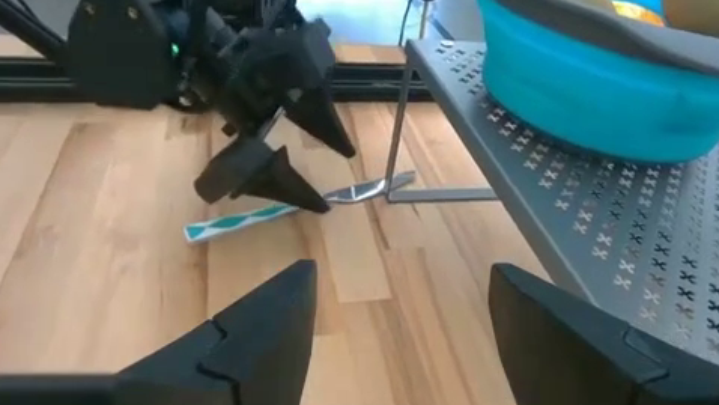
How far is the spot at pixel x=288, y=225 from where the picture was taken in millimetres? A rough figure will do.
421 mm.
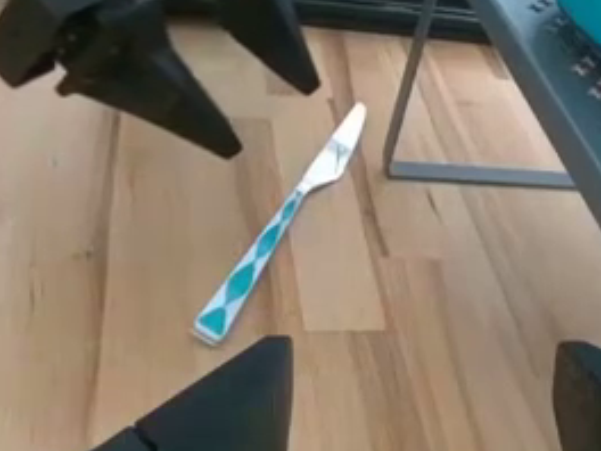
How far is the spot at pixel x=96, y=110 from where the picture was taken in millimetres? A rough figure will do.
463 mm.
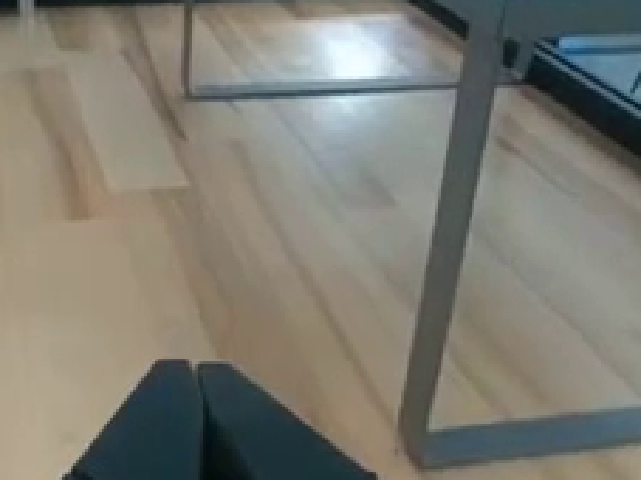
How far is the spot at pixel x=221, y=105 from where the picture was taken in millimetres? A rough figure will do.
549 mm.
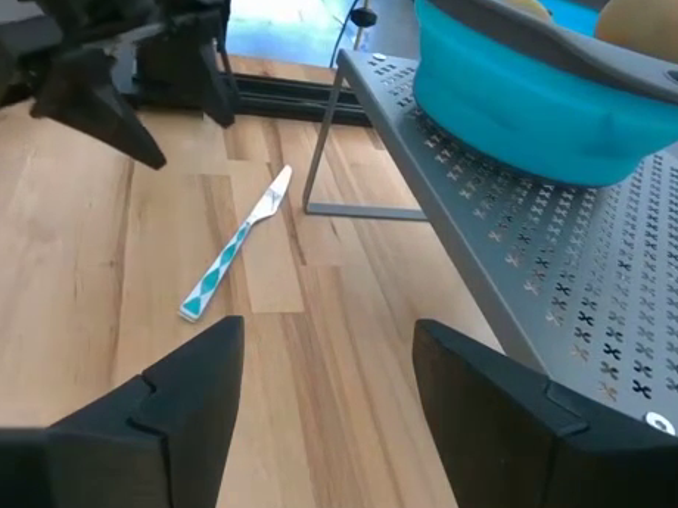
How far is the spot at pixel x=435, y=410 from where the picture was taken in millimetres? A rough figure will do.
96 mm.
